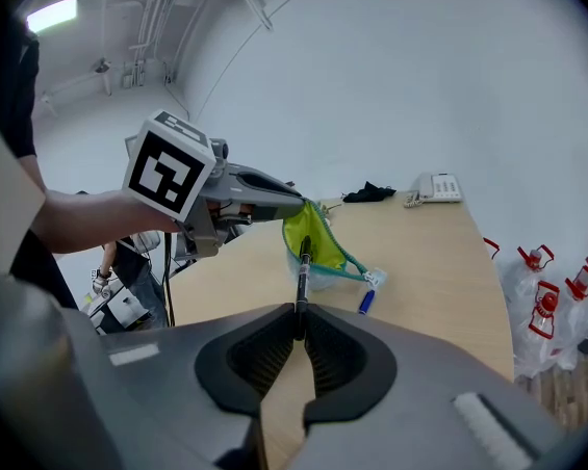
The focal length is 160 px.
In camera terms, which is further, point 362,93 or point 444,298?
point 362,93

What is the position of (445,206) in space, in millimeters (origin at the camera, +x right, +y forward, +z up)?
(531, 409, 99)

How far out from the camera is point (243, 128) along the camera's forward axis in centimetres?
117.6

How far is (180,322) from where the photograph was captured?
34.7 cm

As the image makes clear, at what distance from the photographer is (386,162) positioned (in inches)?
26.22

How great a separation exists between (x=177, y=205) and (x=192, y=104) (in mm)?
2566

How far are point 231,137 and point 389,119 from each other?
1367 millimetres

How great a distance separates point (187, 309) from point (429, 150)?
3.577ft

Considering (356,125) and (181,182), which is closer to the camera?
(181,182)

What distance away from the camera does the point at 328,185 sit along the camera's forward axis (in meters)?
0.953

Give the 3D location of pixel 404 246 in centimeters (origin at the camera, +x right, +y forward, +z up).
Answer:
(26.8, 33.3, -3.1)

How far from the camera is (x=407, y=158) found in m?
0.590

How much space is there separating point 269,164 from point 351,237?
999 millimetres

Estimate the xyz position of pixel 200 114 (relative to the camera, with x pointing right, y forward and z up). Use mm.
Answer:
(-1187, 1516, 1475)

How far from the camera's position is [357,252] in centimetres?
38.8

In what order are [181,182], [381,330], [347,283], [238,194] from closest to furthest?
[381,330] → [181,182] → [238,194] → [347,283]

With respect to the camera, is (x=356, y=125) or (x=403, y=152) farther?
(x=356, y=125)

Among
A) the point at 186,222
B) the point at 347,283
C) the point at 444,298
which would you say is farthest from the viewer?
the point at 347,283

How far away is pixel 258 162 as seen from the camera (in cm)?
125.9

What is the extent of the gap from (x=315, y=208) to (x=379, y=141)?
0.718 metres

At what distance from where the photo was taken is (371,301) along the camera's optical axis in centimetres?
23.9

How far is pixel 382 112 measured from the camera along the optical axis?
55.6cm

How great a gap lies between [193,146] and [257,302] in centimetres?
33.0
